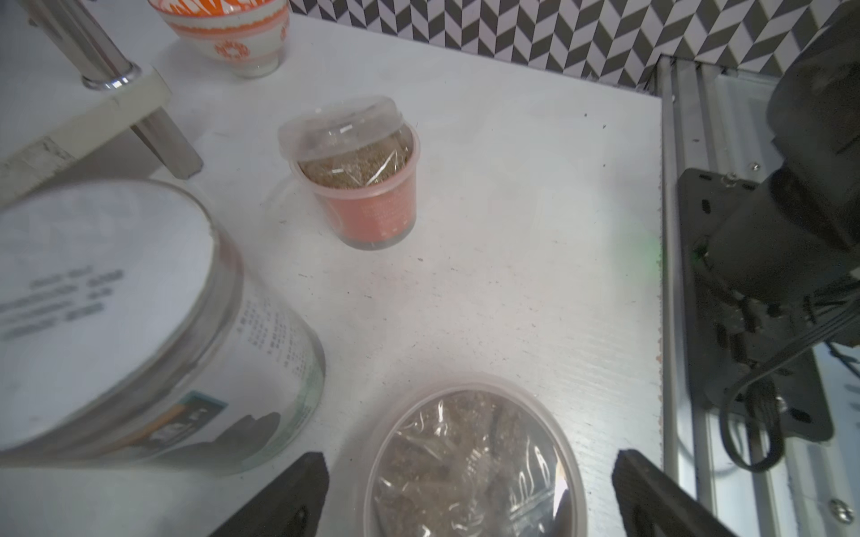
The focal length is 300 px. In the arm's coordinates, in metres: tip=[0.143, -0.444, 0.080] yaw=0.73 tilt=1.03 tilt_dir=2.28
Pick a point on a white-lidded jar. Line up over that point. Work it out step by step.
White-lidded jar: at (162, 362)
Spot straight below the gripper: (453, 456)
Error right in the image ≈ -0.075 m
Error up in the image ≈ 0.018 m
Image right, in the arm's axes = (cos(yaw), sin(yaw)) = (cos(0.73), sin(0.73)) = (0.745, 0.667)
Image up, in the arm's axes = (-sin(yaw), cos(yaw)) = (-0.667, 0.745)
Move = error right · image right + error up · image up = -0.075 · (0.745, 0.667) + 0.018 · (-0.667, 0.745) = (-0.068, -0.037) m
New position = tip + move = (0.143, -0.444) + (-0.068, -0.037) = (0.075, -0.481) m
Length of the move = √((-0.068)² + (-0.037)²) = 0.077 m
Lined up before the move (within 0.02 m)? 0.077 ≥ 0.02, so no
